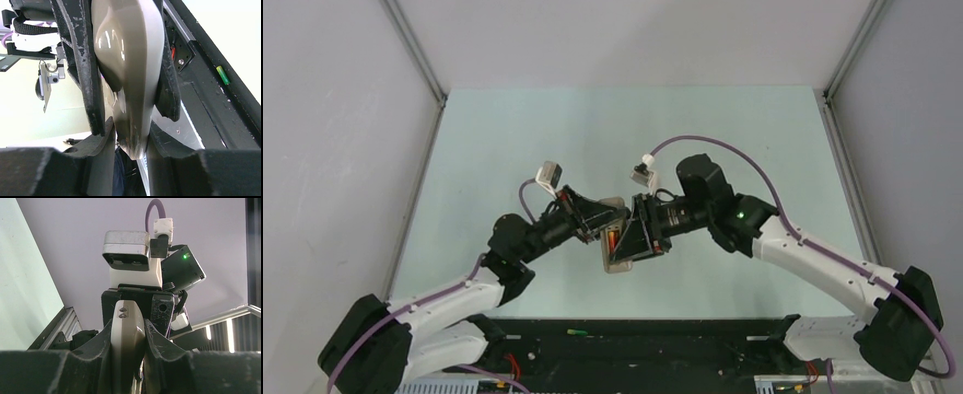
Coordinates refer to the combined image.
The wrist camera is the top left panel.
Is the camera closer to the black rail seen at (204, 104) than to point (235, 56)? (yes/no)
no
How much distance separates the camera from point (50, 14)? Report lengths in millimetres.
approx. 174 mm
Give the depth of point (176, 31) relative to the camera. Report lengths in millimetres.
approx. 427 mm
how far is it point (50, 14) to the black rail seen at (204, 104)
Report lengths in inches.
approx. 13.5 in
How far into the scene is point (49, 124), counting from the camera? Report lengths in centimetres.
approx. 165.9 cm
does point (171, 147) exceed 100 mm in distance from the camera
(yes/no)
no
